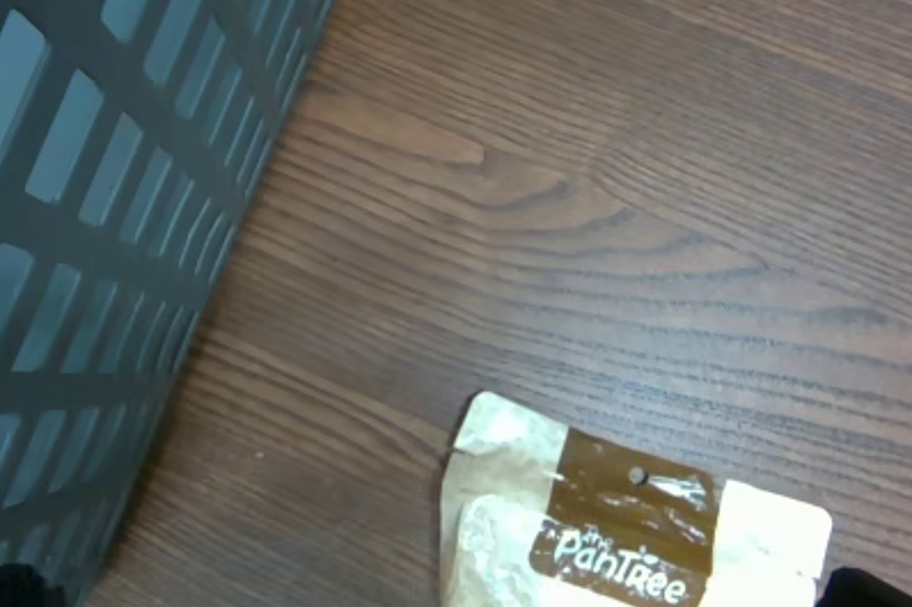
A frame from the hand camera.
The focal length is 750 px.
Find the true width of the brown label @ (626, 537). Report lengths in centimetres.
6.9 centimetres
